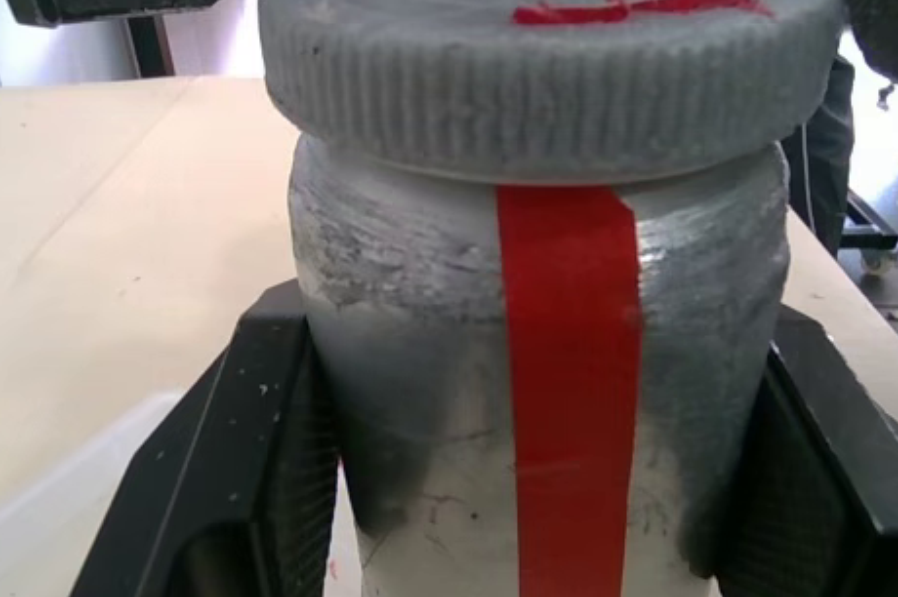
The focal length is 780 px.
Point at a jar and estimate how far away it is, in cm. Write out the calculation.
Position in the image: (543, 418)
Endpoints: (309, 316), (774, 316)
Span in the image = 774 - 309 = 465 px
Real span: about 4.0 cm
Distance = focal length * real span / span in the image = 780 * 4.0 / 465 = 6.7 cm
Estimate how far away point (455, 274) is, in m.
0.058
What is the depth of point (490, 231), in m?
0.057
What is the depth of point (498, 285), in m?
0.057
